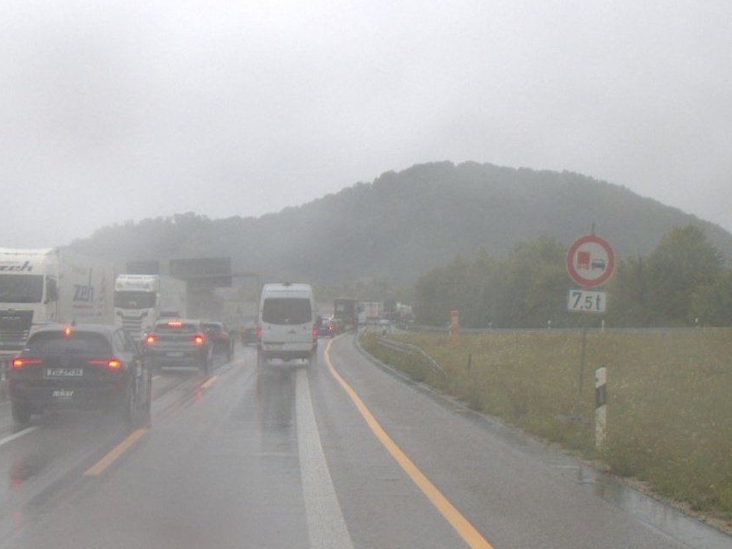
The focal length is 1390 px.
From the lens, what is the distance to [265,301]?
44.4m

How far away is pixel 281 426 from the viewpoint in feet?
144

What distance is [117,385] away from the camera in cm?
1910

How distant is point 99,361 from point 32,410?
1124mm

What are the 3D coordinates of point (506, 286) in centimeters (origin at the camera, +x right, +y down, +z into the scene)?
(208, 18, 2081)

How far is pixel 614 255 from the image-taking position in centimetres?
2069

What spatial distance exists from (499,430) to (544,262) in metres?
2.47

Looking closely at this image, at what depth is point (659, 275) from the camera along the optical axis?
20564 mm

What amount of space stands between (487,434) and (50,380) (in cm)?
644

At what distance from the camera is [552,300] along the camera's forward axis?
20733 mm

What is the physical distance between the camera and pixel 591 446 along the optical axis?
18.0m

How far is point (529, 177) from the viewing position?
20764 mm

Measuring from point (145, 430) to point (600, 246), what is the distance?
7109mm

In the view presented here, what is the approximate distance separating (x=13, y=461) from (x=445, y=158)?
24.7ft

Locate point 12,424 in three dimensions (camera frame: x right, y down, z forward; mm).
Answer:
(-4853, 1964, 18780)

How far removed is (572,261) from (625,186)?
1301mm

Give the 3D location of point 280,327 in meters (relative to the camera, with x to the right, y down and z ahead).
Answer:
(-2.72, 1.60, 44.06)

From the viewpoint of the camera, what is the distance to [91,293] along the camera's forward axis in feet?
62.6
